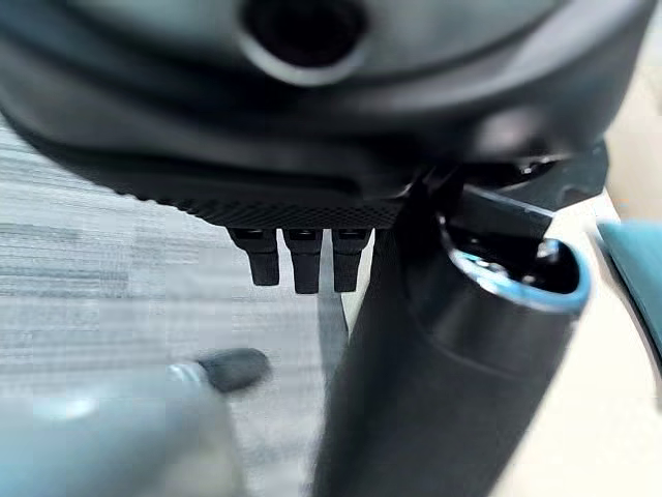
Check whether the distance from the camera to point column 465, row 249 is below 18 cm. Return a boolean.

true

